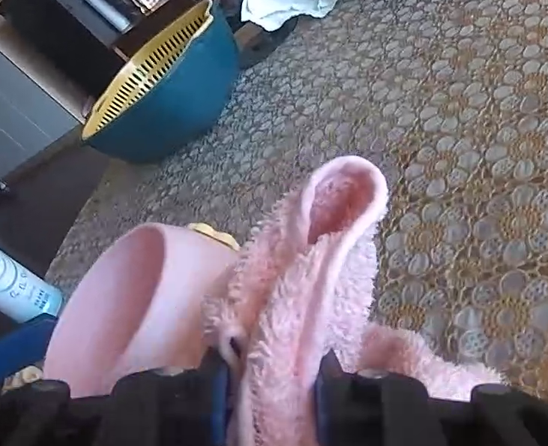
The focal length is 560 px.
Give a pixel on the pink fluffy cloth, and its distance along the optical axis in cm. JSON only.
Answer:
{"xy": [313, 292], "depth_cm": 11.5}

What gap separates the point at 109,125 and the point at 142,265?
0.996 ft

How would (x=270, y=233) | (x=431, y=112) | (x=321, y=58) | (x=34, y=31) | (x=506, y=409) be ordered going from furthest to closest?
(x=34, y=31) → (x=321, y=58) → (x=431, y=112) → (x=270, y=233) → (x=506, y=409)

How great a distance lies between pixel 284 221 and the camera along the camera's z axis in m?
0.131

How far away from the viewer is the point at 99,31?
2.410 m

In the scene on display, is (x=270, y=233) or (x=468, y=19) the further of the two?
(x=468, y=19)

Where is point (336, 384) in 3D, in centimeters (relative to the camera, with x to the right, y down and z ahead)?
(1.1, 2.9, 9.7)

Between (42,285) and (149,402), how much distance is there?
0.472 meters

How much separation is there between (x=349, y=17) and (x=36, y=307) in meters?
0.391

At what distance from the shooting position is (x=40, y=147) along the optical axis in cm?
347.1

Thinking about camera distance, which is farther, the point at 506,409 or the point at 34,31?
the point at 34,31

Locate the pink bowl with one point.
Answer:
(141, 306)

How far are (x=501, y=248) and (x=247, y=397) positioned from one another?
15.6 centimetres

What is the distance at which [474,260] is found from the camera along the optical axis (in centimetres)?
22.7

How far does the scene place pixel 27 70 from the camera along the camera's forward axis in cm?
286.7

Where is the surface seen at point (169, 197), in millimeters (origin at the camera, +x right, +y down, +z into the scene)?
(-91, -22, 485)

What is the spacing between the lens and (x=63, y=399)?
8.4 centimetres

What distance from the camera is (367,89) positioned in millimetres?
371

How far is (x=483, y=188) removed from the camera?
0.810 feet
